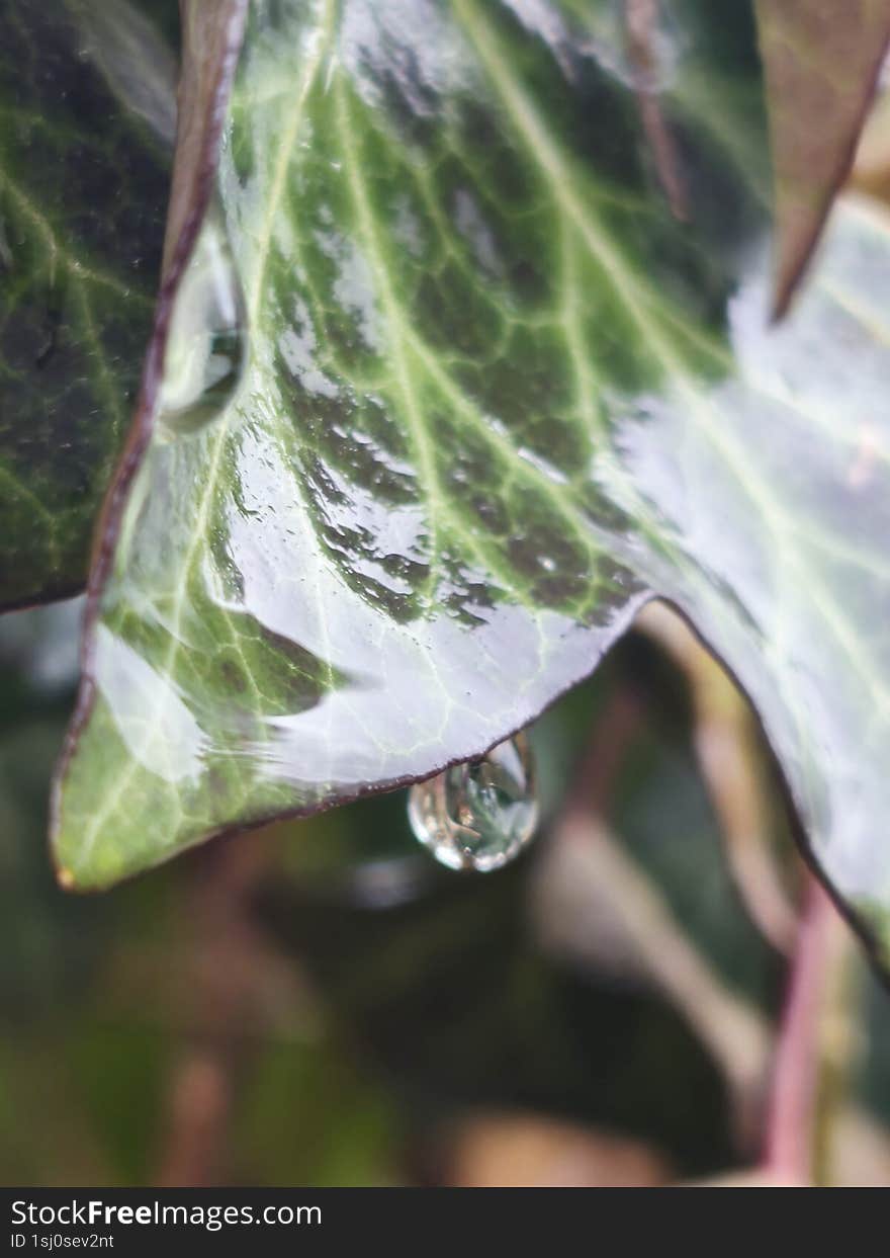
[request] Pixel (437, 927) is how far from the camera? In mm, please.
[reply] 102
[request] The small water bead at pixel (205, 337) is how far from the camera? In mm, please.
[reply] 53
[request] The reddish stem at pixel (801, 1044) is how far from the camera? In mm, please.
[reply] 85
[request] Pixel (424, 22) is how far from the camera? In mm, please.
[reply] 61
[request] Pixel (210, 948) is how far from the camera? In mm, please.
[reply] 102
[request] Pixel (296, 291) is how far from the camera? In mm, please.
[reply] 57
